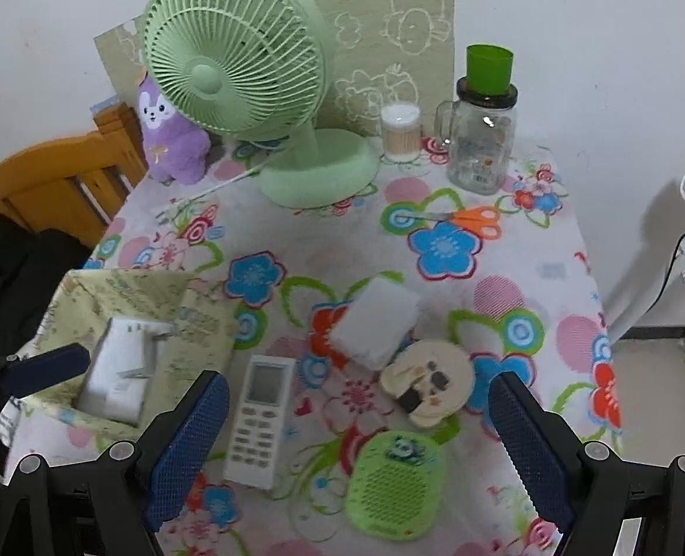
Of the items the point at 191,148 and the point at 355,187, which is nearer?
the point at 355,187

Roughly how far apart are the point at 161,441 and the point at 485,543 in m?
0.270

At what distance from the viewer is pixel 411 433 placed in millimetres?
276

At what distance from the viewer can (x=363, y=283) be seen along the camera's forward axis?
382 mm

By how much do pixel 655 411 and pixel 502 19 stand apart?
1.227 m

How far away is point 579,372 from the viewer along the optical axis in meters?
0.282

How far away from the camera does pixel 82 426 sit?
21.8cm

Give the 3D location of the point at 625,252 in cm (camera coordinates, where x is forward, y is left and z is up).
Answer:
(64.4, -65.1, 5.9)

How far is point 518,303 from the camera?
0.337 m

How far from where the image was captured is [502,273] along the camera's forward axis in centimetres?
36.3

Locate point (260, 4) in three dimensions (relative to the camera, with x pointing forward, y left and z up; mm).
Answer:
(226, 69, 221)

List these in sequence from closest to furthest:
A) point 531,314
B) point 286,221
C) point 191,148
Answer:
point 531,314 < point 286,221 < point 191,148

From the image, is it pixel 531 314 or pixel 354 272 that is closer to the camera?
pixel 531 314

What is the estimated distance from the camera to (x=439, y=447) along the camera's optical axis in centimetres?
26.3

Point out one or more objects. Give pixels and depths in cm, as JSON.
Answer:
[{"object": "yellow fabric bin", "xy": [139, 298], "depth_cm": 33.3}, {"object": "white remote control", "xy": [261, 420], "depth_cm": 28.8}, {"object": "green perforated panda case", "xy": [398, 485], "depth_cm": 25.0}, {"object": "cream round gadget", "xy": [427, 381], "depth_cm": 29.8}, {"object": "white box", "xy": [377, 322], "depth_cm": 31.9}]

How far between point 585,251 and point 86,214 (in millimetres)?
1080

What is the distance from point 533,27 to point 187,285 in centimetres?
53.0

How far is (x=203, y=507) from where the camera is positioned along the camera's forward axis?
0.260m
